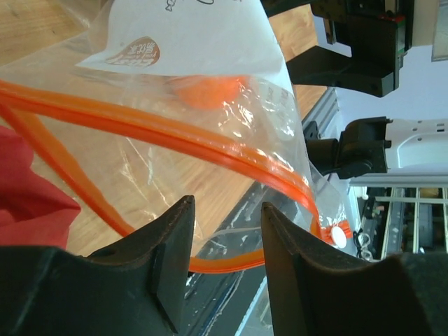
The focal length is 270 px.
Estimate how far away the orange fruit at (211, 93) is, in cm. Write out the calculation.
Physical span: about 2.6 cm
Edge pixels: (175, 93), (239, 93)
Apparent span = 239 - 175 = 64 px
Distance from the camera = focal length * physical span / apparent span = 270 * 2.6 / 64 = 11.0 cm
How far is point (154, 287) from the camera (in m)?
0.072
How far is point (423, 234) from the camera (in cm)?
402.7
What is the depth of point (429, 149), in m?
0.375
